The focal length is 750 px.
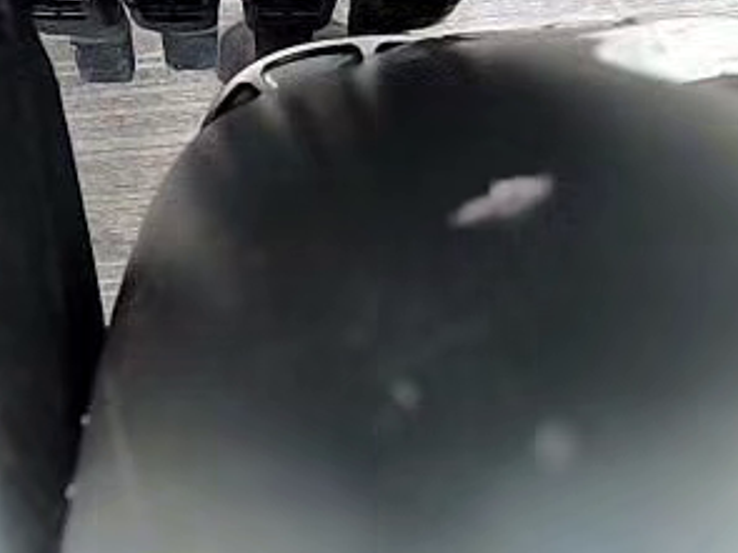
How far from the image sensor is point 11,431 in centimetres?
6.0

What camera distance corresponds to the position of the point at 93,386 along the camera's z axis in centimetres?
7.4

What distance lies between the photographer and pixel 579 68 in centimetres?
8.8

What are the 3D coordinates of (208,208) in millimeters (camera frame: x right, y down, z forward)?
(-18, -8, 84)

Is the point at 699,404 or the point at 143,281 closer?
the point at 699,404

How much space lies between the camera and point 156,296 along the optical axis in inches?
3.07

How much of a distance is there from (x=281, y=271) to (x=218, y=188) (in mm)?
17

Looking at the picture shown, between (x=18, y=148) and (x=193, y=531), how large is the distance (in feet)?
0.111

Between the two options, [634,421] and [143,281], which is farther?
[143,281]

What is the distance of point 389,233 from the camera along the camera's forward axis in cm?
7.5

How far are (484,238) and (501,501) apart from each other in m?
0.026

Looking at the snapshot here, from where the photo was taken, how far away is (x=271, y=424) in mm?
63

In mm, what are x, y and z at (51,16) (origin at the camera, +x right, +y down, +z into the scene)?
(-44, -36, 97)

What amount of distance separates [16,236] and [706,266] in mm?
57

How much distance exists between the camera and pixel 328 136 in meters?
0.086

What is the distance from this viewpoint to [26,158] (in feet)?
0.195

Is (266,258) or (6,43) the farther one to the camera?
(266,258)

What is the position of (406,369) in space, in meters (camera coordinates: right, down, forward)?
(0.003, 0.008, 0.065)

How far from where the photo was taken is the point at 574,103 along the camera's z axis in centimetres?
8.4

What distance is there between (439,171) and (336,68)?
3.0cm
